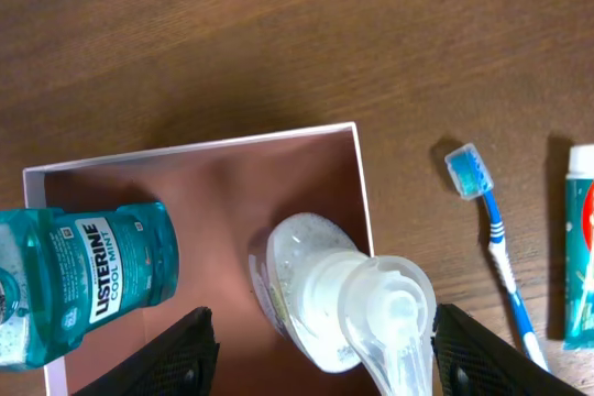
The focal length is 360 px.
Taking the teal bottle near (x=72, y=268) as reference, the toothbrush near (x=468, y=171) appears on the right side in the photo.
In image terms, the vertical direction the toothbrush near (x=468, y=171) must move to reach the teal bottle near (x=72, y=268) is down.
